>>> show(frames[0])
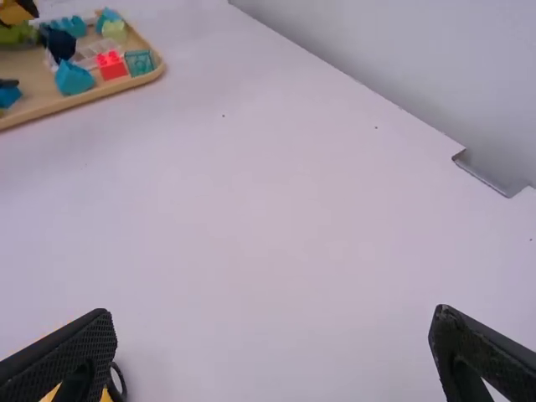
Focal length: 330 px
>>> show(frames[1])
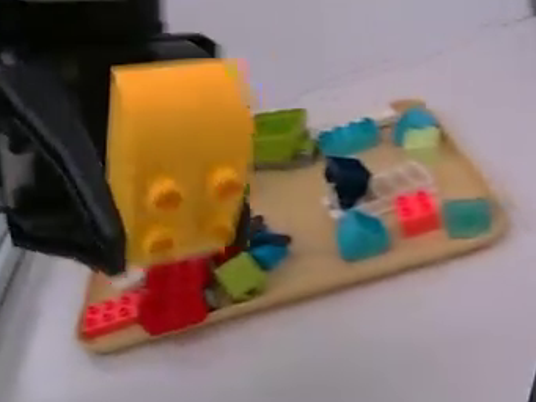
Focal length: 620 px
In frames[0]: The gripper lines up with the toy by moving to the left.
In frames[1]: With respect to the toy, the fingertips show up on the left side of the frame.
